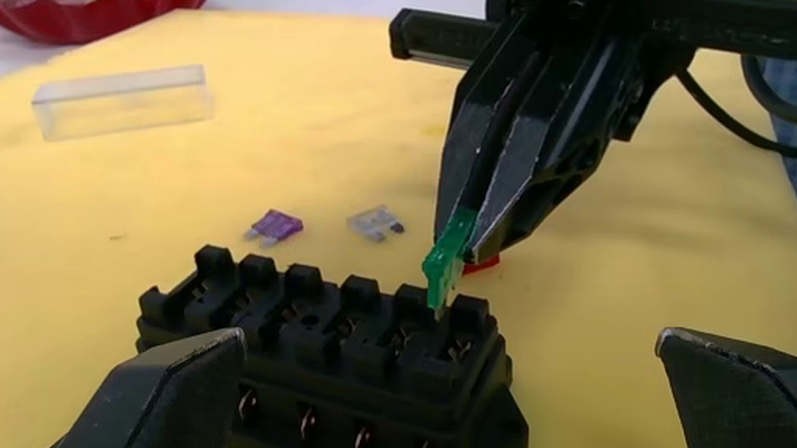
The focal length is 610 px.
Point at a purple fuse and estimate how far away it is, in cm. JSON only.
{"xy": [276, 225], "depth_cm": 24.2}
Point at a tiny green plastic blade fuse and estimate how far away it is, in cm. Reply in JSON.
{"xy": [445, 262], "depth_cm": 11.9}
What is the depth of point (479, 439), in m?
0.139
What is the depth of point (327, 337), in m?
0.137
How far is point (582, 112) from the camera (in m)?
0.130
